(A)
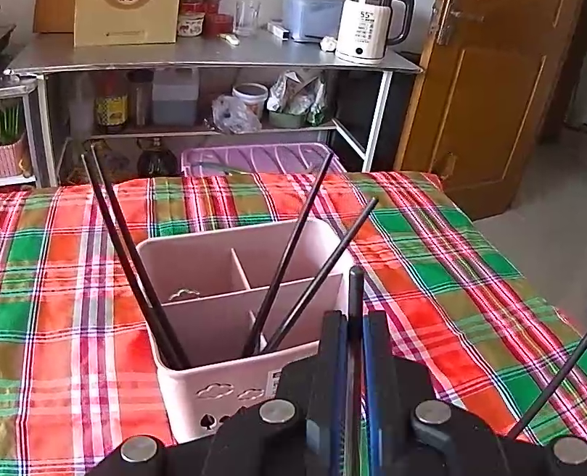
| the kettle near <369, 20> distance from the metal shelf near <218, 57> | 43.7 centimeters |
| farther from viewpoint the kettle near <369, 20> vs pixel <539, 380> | the kettle near <369, 20> |
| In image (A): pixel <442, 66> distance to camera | 132.5 centimeters |
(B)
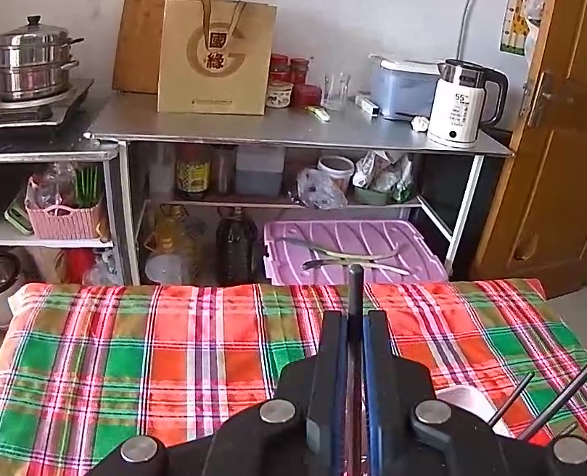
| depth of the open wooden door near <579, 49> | 109.9 centimeters |
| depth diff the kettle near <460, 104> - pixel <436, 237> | -39.3 centimeters |
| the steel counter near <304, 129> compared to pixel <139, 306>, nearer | pixel <139, 306> |
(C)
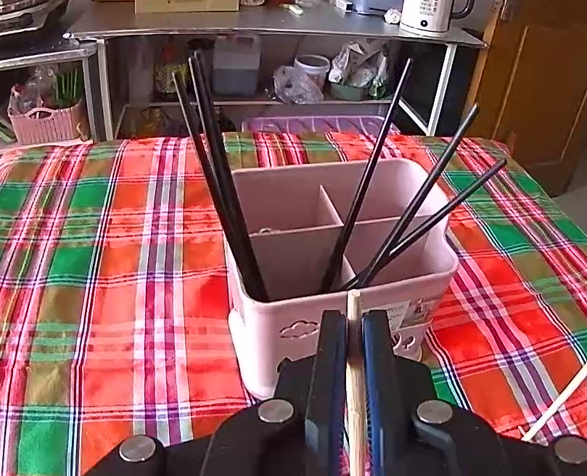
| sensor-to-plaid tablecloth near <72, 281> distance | 38.7 centimeters |
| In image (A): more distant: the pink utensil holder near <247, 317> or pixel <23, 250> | pixel <23, 250> |
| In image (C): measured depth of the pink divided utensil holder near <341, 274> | 29.9 centimeters |
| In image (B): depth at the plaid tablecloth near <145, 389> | 44.5 centimeters |
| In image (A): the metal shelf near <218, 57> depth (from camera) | 112.2 centimeters |
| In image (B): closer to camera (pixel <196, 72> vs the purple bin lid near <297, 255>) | pixel <196, 72> |
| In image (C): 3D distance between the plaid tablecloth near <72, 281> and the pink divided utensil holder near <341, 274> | 25.9 centimeters |
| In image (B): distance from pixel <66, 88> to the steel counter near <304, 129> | 71.0 centimeters |
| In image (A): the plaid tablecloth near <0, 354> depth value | 35.1 centimeters |
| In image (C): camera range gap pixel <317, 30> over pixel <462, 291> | 67.6 centimeters |
